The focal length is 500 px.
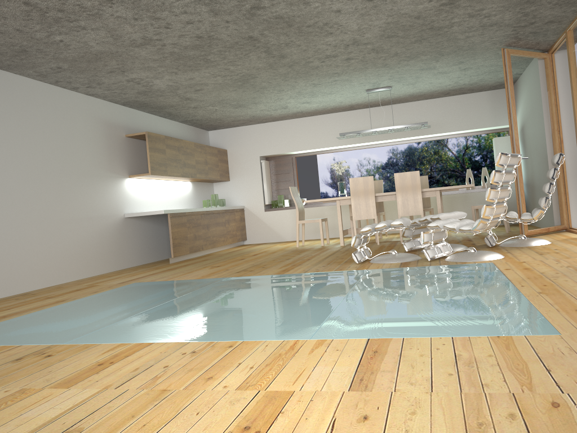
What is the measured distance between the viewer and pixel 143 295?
4409mm

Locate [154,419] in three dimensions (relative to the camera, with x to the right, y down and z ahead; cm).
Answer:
(-44, 71, 163)

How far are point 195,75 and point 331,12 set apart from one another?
90.4 inches

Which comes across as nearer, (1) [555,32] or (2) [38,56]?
(2) [38,56]

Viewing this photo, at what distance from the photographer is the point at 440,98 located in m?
9.31

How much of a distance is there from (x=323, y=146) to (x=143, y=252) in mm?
4090

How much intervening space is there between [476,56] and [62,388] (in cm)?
639

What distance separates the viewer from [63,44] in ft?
16.0

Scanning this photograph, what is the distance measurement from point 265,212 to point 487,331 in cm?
811

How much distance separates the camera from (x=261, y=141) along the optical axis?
1026 cm

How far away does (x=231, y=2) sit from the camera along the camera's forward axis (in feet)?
14.0

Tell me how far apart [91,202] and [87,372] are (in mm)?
4868

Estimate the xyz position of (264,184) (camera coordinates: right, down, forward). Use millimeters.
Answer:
(-493, -347, 10279)

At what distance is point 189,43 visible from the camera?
5185 mm

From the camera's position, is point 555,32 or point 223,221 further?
point 223,221

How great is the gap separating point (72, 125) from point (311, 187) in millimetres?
5179

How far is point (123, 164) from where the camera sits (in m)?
7.48

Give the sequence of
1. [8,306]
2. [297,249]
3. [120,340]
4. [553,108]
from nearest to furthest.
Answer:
[120,340], [8,306], [553,108], [297,249]

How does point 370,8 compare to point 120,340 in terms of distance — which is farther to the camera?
point 370,8

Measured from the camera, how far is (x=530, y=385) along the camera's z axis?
5.29 feet

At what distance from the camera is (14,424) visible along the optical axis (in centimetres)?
169

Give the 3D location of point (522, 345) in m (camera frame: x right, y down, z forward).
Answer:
(0.95, 0.59, 2.03)

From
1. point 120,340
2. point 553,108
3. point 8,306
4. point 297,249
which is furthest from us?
point 297,249
